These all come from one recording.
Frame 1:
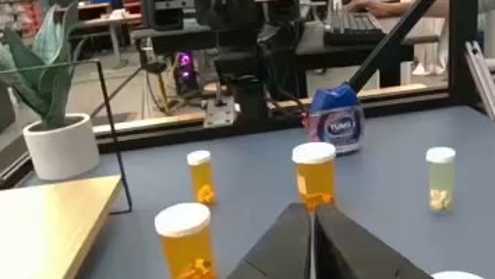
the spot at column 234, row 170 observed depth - 48.5 centimeters
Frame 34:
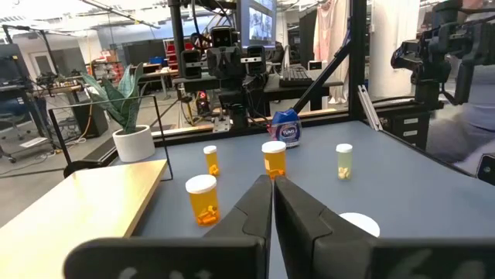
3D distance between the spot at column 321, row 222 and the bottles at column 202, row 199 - 27.8 centimeters
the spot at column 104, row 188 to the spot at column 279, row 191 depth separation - 29.5 centimeters
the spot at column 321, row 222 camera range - 6.5 centimeters
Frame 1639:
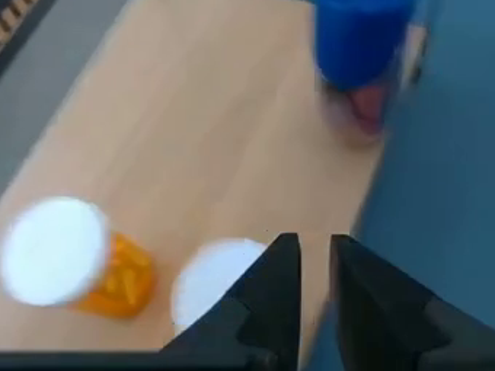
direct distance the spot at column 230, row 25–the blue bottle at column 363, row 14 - 14.5 centimeters
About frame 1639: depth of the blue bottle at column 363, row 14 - 17.0 centimeters
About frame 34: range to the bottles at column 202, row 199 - 32.6 centimeters
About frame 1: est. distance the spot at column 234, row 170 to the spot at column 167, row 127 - 17.7 centimeters
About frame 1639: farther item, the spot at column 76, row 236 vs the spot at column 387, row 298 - The spot at column 76, row 236
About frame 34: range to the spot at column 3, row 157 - 252.2 centimeters
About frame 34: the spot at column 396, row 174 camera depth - 37.2 centimeters
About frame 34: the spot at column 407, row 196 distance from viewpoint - 32.6 centimeters
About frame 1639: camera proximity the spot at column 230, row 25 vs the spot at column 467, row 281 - The spot at column 467, row 281
